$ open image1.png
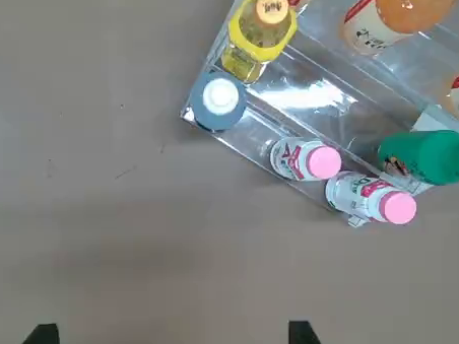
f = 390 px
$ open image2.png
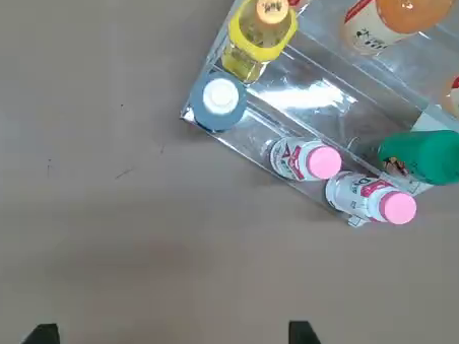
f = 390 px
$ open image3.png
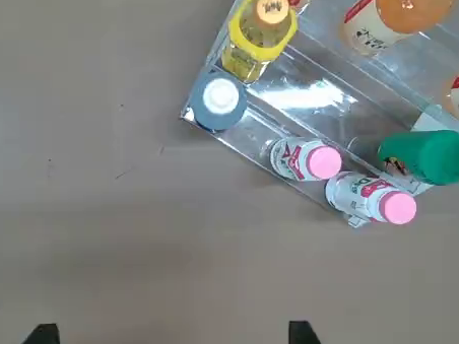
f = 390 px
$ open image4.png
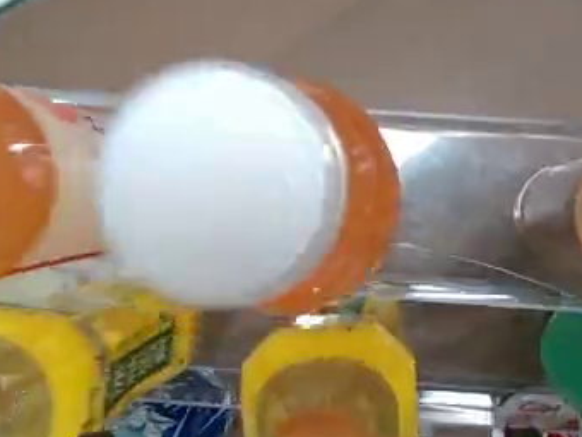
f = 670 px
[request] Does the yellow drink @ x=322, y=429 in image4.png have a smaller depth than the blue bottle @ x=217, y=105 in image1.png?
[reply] Yes.
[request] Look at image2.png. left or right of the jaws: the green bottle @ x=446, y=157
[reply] Right.
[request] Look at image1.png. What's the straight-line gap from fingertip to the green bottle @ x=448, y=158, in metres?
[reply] 0.398 m.
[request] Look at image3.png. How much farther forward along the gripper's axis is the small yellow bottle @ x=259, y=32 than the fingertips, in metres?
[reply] 0.232 m.
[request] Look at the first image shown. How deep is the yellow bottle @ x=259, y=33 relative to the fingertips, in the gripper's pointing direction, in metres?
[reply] 0.234 m.
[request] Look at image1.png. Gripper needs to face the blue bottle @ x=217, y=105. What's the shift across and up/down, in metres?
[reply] Right 0.028 m, then up 0.113 m.
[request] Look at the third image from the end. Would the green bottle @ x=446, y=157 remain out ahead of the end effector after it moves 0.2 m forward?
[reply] Yes.
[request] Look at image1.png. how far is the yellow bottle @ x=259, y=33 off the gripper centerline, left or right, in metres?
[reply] Right 0.064 m.
